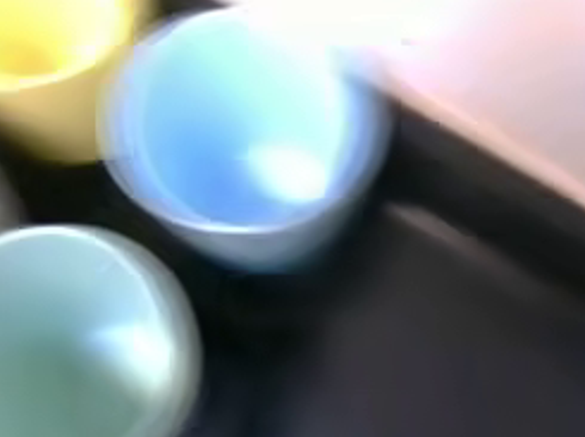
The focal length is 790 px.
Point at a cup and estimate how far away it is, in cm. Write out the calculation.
Pixel: (244, 132)
Opposite edges: (185, 240), (295, 36)
Span in the image = sqrt((295 - 185)^2 + (240 - 36)^2) = 232 px
True span: about 7.4 cm
Depth = focal length * true span / span in the image = 790 * 7.4 / 232 = 25.2 cm
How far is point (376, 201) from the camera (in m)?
0.327
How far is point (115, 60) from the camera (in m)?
0.242
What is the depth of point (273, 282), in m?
0.315
